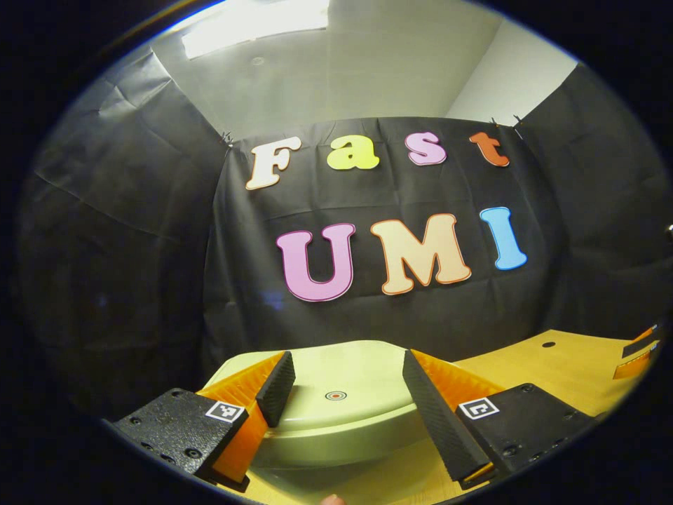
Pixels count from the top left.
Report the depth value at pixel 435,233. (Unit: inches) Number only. 29
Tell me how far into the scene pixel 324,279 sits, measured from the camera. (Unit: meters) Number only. 0.77
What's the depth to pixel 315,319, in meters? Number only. 0.74
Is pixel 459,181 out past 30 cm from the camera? Yes
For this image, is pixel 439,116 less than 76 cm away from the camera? No
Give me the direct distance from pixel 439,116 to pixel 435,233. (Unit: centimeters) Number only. 204
